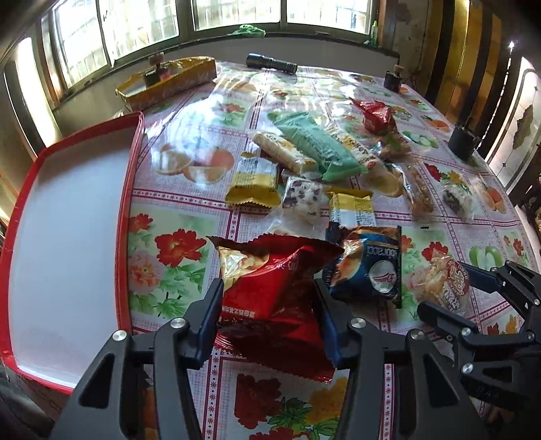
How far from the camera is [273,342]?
8.8cm

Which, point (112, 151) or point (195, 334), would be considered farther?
point (112, 151)

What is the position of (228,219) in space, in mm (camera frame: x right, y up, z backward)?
(-35, 9, -181)

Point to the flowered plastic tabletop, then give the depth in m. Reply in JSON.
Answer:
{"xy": [176, 189], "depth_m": 0.184}

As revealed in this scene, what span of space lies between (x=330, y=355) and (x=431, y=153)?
14.28 inches

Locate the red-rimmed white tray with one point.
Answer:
(68, 237)

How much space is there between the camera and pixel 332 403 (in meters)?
0.096

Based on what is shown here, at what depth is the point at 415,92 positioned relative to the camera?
452 millimetres

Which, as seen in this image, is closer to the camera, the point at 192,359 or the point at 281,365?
the point at 192,359

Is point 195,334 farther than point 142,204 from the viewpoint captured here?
No

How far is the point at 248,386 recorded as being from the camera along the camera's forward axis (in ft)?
0.351

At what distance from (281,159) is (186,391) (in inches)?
8.08

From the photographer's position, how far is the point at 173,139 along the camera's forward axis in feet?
0.724

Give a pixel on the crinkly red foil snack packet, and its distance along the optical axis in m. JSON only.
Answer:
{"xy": [270, 290], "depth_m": 0.082}

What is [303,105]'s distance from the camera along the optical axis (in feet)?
1.057

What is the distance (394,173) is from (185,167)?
24.0 centimetres

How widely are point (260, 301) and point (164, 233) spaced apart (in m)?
0.119

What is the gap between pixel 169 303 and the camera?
5.32 inches

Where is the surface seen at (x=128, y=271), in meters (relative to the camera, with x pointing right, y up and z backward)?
(-0.112, -0.034, -0.138)

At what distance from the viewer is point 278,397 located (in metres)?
0.102
